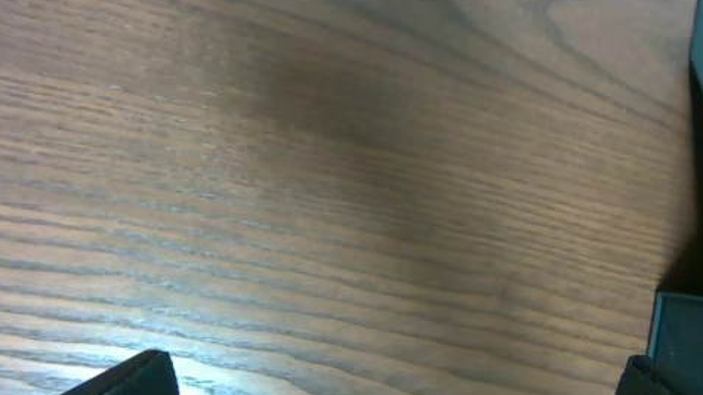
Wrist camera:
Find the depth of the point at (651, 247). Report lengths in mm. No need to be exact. 299
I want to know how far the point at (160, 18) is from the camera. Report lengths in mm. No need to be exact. 250
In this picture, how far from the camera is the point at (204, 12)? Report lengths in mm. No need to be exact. 255
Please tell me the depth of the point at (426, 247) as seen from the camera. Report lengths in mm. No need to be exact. 269
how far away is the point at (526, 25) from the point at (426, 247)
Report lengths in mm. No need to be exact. 151
